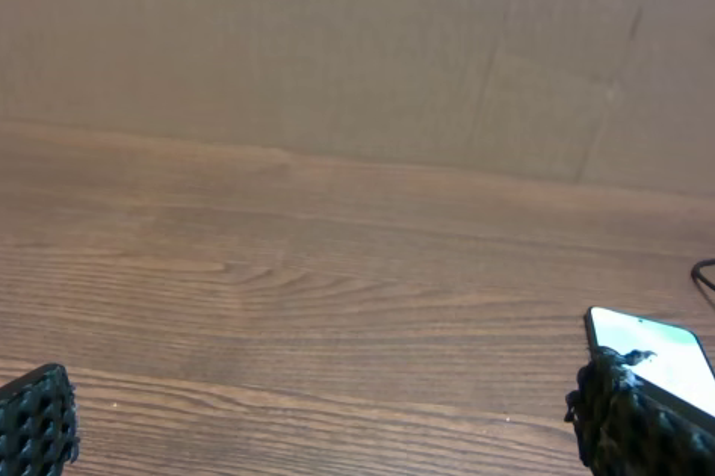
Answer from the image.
Approach-axis distance from fingertips to the phone at pixel (677, 369), please.
A) 327 mm B) 56 mm C) 182 mm D) 101 mm
C)
